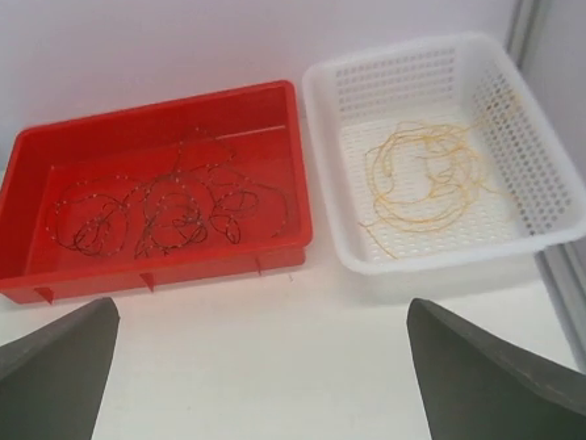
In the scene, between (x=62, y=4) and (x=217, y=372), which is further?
(x=62, y=4)

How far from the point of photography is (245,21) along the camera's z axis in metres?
0.693

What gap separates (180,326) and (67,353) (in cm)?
54.4

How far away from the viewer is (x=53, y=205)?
2.563ft

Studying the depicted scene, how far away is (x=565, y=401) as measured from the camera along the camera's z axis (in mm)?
76

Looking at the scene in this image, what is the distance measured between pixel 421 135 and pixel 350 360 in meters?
0.359

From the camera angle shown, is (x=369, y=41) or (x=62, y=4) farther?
(x=369, y=41)

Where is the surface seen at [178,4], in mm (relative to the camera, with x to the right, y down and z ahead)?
(-148, -277, 664)

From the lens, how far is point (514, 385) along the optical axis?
0.087 meters

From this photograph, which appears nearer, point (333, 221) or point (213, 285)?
point (333, 221)

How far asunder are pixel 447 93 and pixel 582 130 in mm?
216

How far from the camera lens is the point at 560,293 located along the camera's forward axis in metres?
0.617

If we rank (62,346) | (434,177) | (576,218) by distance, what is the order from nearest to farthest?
(62,346) < (576,218) < (434,177)

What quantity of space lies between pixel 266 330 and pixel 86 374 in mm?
508

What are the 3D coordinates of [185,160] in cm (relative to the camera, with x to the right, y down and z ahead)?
(-16.7, -9.3, 80.1)

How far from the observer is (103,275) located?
23.83 inches

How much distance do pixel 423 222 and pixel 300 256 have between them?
0.558 feet

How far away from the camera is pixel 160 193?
0.765 meters

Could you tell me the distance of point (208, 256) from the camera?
0.599 m

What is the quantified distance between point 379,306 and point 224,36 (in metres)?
0.416

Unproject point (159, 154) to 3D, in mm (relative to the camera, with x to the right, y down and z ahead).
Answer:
(-213, -106, 816)

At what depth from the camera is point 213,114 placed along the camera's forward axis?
784 mm

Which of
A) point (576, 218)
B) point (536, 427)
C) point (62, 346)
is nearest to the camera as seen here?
point (536, 427)
